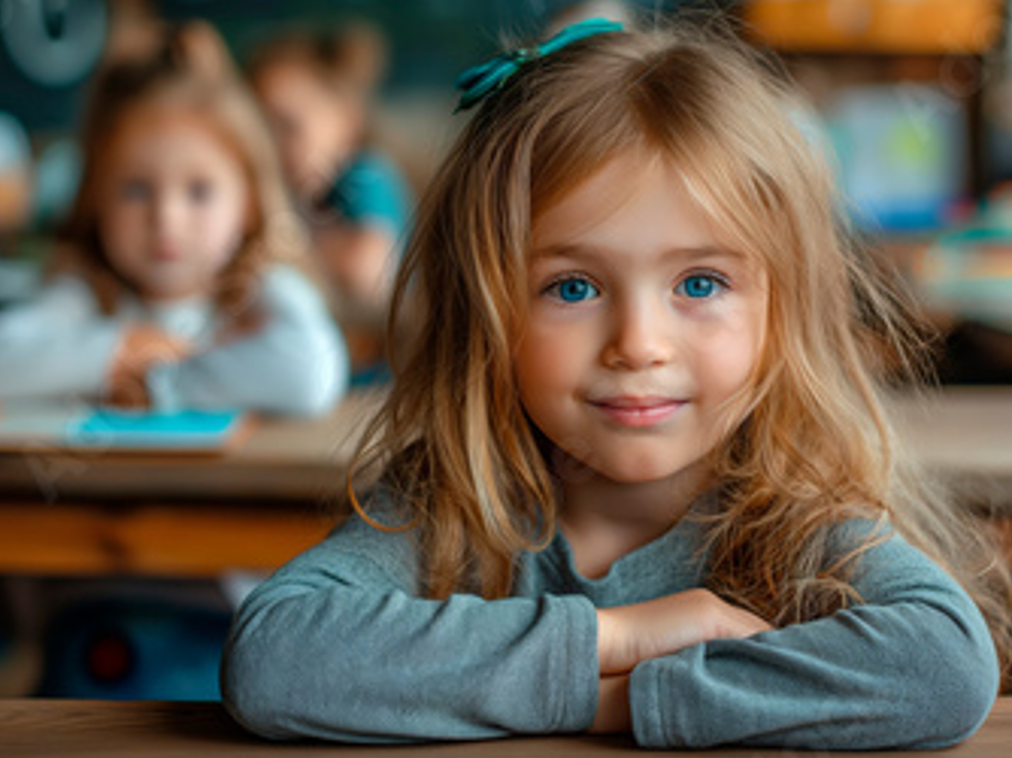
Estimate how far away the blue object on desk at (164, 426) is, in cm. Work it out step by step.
Edge pixels: (69, 428), (233, 430)
Actual span ≈ 19.1 cm
Span in the image = √((233 - 69)² + (430 - 428)²) = 164 px
Focal length ≈ 1500 px
Distance = focal length × actual span / span in the image = 1500 × 19.1 / 164 = 174.7 cm
